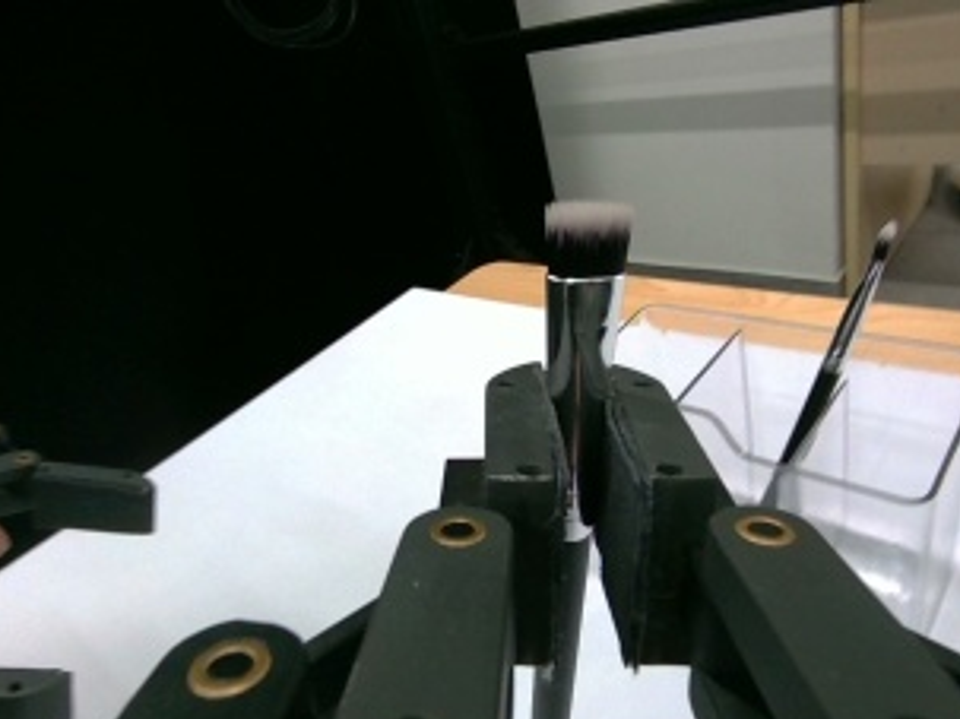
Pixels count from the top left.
How much jaw opening does the thin dark brush at pixel (587, 223) require in cm? 1.1 centimeters
Estimate the camera's range to the thin dark brush at pixel (587, 223). Give it in cm. 9.0 centimeters
